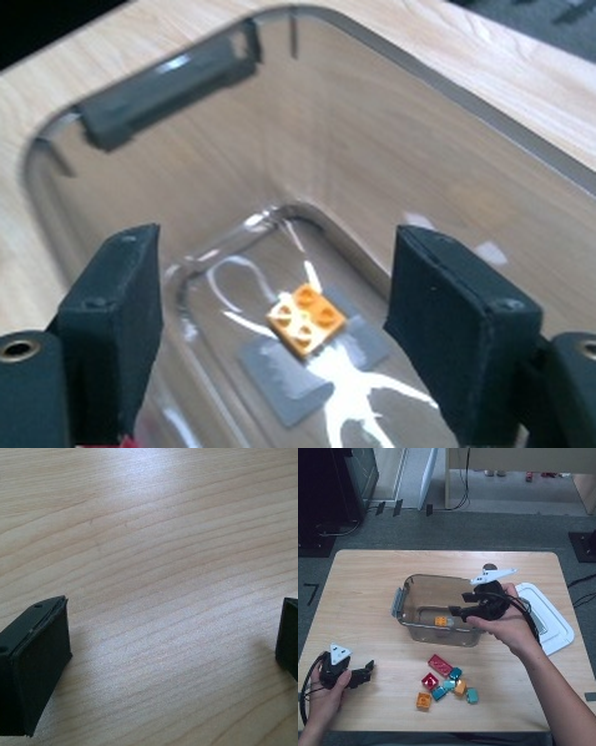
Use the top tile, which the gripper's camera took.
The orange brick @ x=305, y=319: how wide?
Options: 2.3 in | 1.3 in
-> 1.3 in
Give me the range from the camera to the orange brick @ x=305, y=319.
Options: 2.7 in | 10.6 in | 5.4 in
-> 10.6 in
